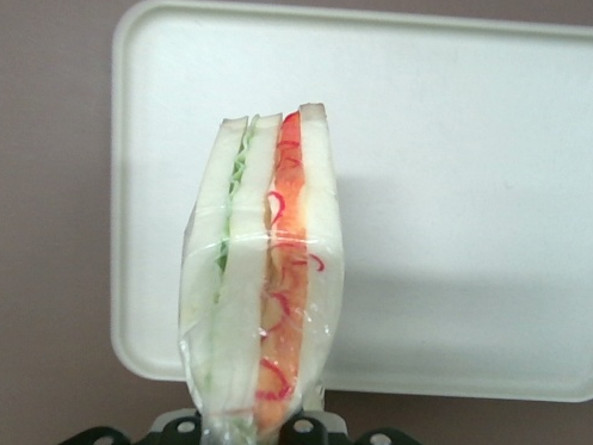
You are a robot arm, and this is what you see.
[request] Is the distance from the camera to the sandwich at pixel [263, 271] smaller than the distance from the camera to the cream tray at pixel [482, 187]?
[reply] yes
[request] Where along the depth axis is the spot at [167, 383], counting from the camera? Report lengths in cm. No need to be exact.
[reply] about 35 centimeters
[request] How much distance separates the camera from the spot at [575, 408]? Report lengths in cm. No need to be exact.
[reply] about 35 centimeters
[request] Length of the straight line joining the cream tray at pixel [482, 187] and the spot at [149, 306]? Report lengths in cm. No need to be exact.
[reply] about 26 centimeters
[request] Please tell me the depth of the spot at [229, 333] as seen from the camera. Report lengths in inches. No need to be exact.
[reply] about 5 inches
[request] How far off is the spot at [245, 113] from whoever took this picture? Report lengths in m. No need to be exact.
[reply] about 0.32 meters
